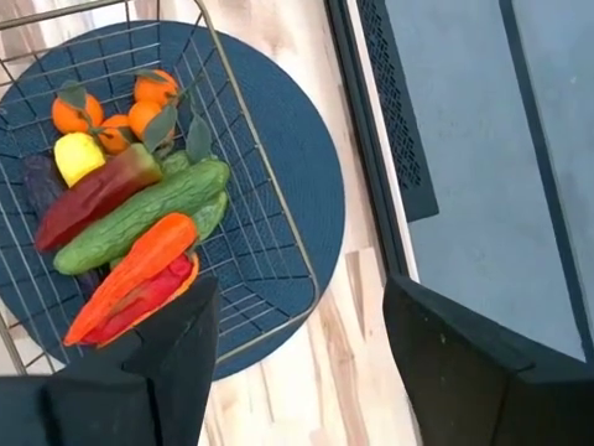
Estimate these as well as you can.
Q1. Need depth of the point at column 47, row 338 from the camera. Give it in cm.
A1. 36.0 cm

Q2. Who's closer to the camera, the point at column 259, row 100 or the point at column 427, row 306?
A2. The point at column 427, row 306

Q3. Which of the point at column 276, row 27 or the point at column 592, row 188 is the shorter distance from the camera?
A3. The point at column 276, row 27

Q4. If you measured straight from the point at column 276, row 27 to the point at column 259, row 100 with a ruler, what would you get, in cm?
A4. 9.6 cm

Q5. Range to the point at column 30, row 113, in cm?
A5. 36.8 cm

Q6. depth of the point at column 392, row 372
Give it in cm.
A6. 49.4 cm

